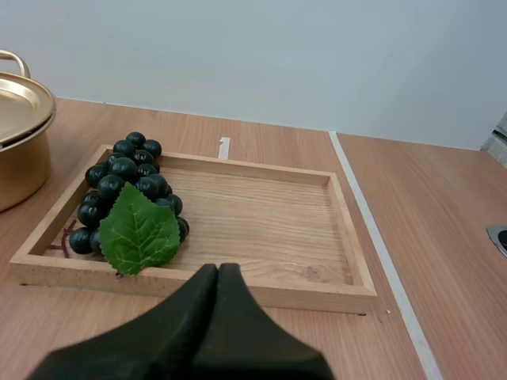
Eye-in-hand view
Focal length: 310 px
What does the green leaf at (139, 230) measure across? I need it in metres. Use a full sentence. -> The real-world width of the green leaf at (139, 230) is close to 0.054 metres.
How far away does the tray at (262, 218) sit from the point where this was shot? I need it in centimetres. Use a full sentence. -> The tray at (262, 218) lies at roughly 29.7 centimetres from the camera.
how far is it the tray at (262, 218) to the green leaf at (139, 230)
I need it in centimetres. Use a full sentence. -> Going straight from the tray at (262, 218) to the green leaf at (139, 230) covers 12.2 centimetres.
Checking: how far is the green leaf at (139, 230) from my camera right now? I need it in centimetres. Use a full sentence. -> From the lens, the green leaf at (139, 230) is about 21.2 centimetres away.
